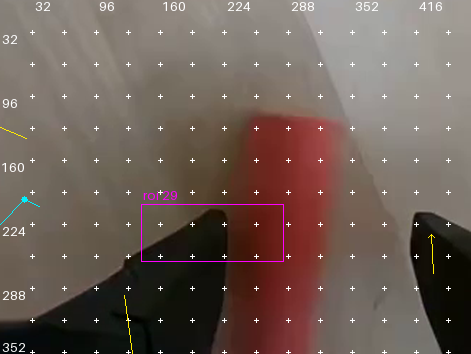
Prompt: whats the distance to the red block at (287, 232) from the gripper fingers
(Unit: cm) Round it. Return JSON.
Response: {"value_cm": 1}

